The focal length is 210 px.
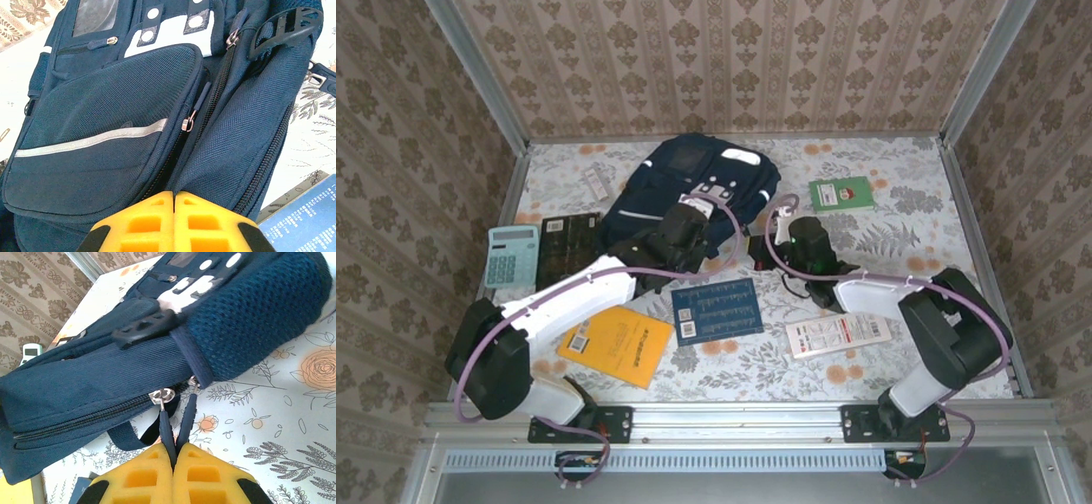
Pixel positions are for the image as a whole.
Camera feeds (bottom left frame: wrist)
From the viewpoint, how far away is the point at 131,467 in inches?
2.79

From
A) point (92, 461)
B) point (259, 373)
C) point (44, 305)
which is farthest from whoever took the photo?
point (44, 305)

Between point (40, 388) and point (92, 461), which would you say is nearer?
point (40, 388)

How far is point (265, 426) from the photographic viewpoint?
0.182m

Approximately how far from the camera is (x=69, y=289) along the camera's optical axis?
657 mm

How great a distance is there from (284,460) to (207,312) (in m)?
0.133

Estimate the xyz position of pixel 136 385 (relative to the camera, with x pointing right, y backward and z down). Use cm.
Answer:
(-1.9, -11.9, 0.5)

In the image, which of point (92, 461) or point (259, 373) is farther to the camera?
point (92, 461)

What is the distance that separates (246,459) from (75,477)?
22.2 cm

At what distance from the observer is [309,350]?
0.195 meters

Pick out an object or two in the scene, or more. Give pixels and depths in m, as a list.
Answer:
- bag [105,383]: 0.121 m

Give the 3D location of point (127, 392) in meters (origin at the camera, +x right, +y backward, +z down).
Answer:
(-0.025, -0.120, 0.009)

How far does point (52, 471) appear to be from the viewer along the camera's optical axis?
29.9 cm

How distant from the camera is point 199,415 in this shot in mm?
221

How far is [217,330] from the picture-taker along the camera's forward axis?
0.371 ft

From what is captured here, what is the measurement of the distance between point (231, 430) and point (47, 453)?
15.5 cm

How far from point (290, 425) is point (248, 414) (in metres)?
0.036

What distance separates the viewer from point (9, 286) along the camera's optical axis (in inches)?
21.34
